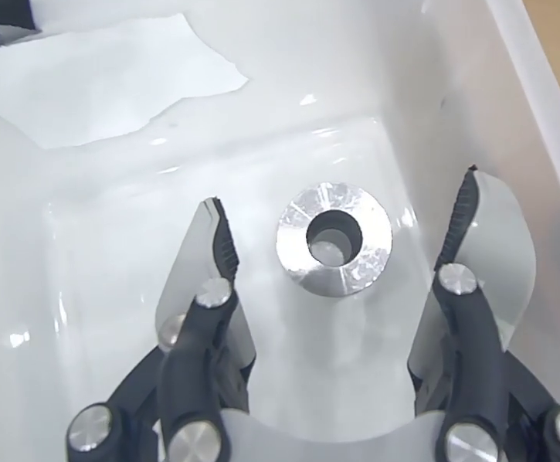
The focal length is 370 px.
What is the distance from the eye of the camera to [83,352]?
7.07 inches

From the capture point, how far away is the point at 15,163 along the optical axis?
0.508 feet

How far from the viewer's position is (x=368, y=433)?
160 mm

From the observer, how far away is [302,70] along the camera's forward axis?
0.435 ft

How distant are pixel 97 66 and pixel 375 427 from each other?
175mm

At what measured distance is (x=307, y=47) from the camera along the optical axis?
120 mm

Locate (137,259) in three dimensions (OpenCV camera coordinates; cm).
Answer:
(-6.5, 1.2, 18.2)

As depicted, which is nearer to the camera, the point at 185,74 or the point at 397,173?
the point at 185,74

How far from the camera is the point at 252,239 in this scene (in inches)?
6.95

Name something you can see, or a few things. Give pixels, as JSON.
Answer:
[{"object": "clear plastic bin", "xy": [527, 66]}, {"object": "shiny silver metal ring", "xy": [335, 246]}]

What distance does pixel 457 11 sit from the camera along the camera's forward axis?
0.294ft

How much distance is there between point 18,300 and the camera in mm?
181

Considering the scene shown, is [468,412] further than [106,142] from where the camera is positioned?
No

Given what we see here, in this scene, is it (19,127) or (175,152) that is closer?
(19,127)

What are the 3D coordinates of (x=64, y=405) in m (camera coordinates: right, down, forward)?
(-0.091, 0.073, 0.176)

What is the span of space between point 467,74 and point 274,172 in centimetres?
10.2
